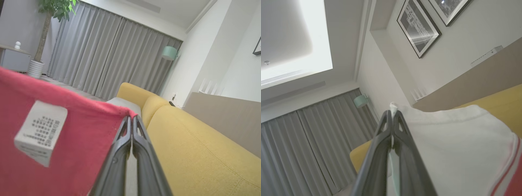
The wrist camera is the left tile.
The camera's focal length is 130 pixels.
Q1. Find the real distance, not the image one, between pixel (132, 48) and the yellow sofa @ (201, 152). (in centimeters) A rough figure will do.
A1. approximately 322 cm

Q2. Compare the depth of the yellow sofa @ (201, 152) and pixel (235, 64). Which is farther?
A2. pixel (235, 64)

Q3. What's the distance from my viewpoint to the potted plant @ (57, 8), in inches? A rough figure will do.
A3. approximately 104 in

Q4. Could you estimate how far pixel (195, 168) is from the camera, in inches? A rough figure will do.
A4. approximately 14 in

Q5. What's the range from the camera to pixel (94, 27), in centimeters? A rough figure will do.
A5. approximately 334 cm

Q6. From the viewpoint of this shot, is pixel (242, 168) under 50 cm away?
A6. yes

